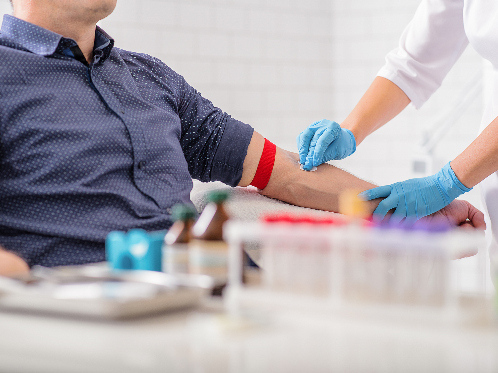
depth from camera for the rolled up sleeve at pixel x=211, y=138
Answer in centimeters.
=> 143.0 centimeters
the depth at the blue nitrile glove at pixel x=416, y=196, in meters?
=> 1.427 meters
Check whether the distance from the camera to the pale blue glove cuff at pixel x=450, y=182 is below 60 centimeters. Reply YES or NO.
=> NO
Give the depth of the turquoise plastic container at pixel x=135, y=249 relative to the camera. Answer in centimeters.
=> 97.6 centimeters
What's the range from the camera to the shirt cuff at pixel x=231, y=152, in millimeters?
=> 1425 millimeters
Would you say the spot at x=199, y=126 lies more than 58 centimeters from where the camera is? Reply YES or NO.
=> YES
